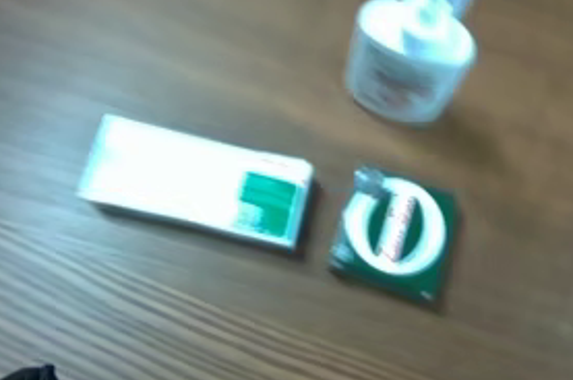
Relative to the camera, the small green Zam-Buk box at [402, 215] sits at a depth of 39.3 cm.
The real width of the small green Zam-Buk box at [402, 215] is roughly 6.5 cm.
